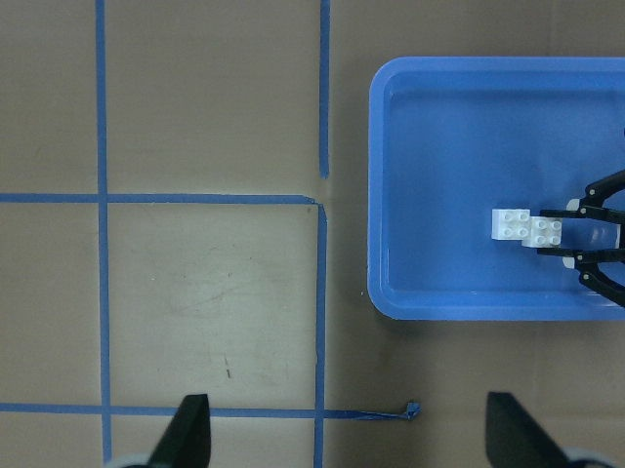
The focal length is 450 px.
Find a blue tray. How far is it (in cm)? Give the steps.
Location: (474, 136)
Edge pixels: (496, 58), (496, 319)
Span in the image = 319 - 58 = 261 px
Real span ≈ 26.5 cm
Depth = focal length · real span / span in the image = 450 · 26.5 / 261 = 45.7 cm
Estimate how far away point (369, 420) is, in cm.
51.3
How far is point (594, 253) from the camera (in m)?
0.43
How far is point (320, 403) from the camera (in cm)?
51.3
